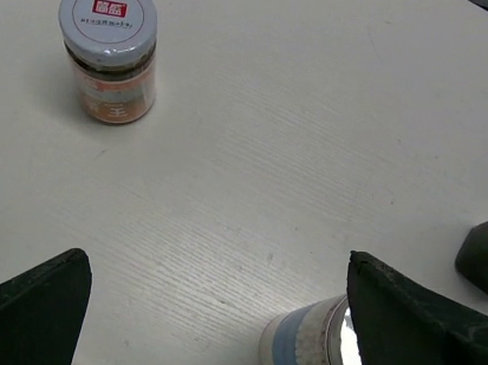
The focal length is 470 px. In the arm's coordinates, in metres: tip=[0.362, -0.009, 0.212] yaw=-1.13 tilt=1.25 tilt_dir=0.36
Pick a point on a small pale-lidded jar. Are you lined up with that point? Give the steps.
Small pale-lidded jar: pixel (106, 14)
Going straight down, the gripper lands at: (165, 326)
Offset right in the image ~ -0.056 m
Offset up in the image ~ 0.180 m
Image right, in the arm's axes = (cos(yaw), sin(yaw)) = (cos(-1.13), sin(-1.13)) = (0.427, -0.904)
Image up, in the arm's axes = (-sin(yaw), cos(yaw)) = (0.904, 0.427)
Move = offset right * image right + offset up * image up = -0.056 * (0.427, -0.904) + 0.180 * (0.904, 0.427) = (0.139, 0.127) m
Goal = tip + move = (0.362, -0.009) + (0.139, 0.127) = (0.501, 0.118) m
Length of the move = sqrt(0.139**2 + 0.127**2) = 0.188 m
Lined up (within 0.02 m)? 0.188 >= 0.02, so no
